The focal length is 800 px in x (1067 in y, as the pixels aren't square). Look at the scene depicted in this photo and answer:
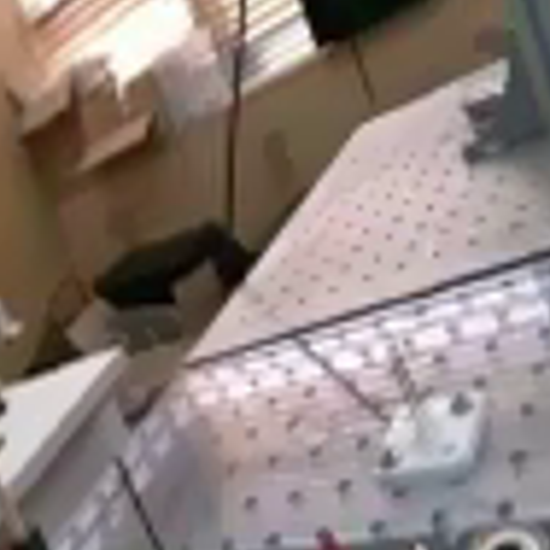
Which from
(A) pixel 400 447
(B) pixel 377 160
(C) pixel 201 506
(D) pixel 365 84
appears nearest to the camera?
(A) pixel 400 447

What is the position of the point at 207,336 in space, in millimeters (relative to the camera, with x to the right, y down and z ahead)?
(-52, 34, 605)

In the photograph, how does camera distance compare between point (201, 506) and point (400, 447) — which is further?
point (201, 506)

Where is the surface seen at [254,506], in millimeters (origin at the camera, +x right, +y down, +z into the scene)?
(-11, 81, 383)

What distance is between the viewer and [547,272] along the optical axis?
1.397ft

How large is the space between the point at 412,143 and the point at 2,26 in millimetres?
3217

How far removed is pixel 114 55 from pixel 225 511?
10.719 ft

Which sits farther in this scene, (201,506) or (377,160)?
(377,160)

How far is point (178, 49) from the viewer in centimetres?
315.7

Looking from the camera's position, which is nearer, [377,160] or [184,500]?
[184,500]

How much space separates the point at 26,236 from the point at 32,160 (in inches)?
11.48

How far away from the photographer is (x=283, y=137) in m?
2.97

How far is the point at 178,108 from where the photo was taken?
3.16m

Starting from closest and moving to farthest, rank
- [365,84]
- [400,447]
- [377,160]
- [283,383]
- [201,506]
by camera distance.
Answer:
[400,447]
[201,506]
[283,383]
[377,160]
[365,84]

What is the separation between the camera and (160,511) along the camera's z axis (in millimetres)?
426

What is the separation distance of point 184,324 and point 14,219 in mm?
1236

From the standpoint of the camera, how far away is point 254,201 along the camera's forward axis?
10.174 feet

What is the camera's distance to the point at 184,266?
2.57m

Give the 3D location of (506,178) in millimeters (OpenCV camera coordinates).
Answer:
(152, -50, 562)

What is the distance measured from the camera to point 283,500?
0.38m

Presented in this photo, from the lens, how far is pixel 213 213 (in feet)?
10.52

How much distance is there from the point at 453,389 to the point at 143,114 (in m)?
3.06

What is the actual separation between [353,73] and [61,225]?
1.55m
